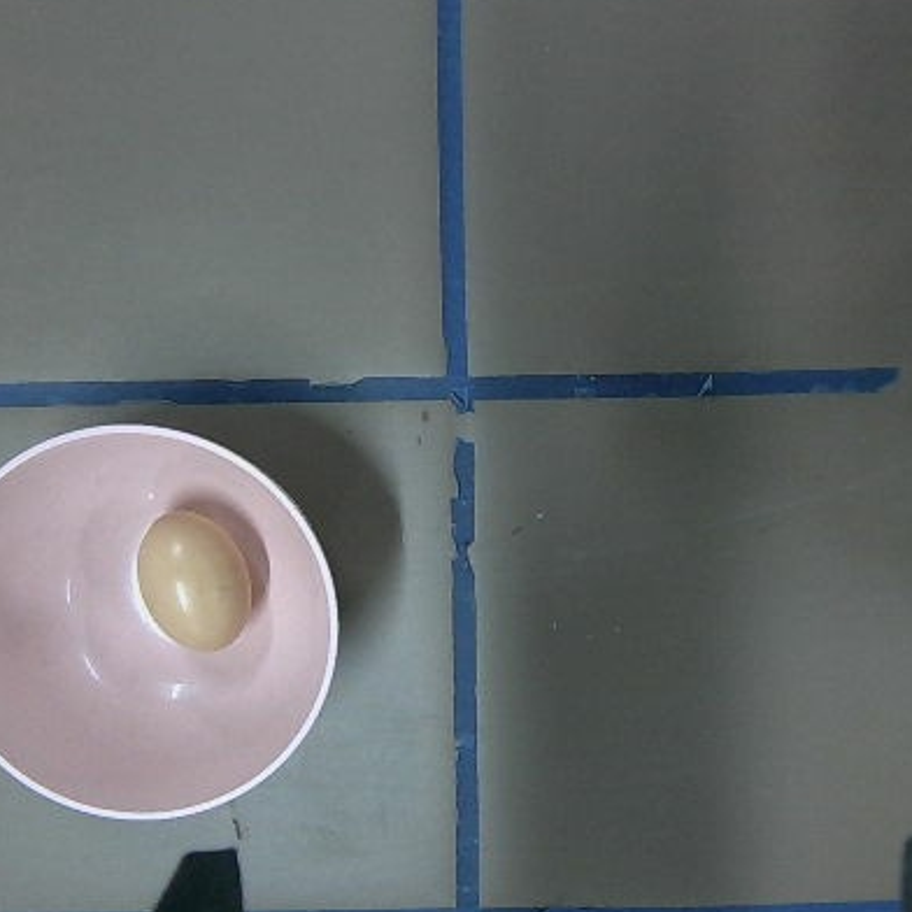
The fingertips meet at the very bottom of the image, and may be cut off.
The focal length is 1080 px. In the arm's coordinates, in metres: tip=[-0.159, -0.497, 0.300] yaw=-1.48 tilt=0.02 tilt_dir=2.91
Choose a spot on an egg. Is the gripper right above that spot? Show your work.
Egg: at (198, 582)
Where the gripper would land: (514, 537)
Gap right in the image ≈ -0.126 m
Gap up in the image ≈ -0.012 m
Image right, in the arm's axes = (cos(yaw), sin(yaw)) = (cos(-1.48), sin(-1.48)) = (0.091, -0.996)
Image up, in the arm's axes = (-sin(yaw), cos(yaw)) = (0.996, 0.091)
Move = gap right × image right + gap up × image up = -0.126 × (0.091, -0.996) + (-0.012) × (0.996, 0.091) = (-0.023, 0.124) m
Target = tip + move = (-0.159, -0.497) + (-0.023, 0.124) = (-0.182, -0.373) m
Length of the move = √((-0.023)² + 0.124²) = 0.126 m
Lined up (within 0.02 m)? 0.126 ≥ 0.02, so no
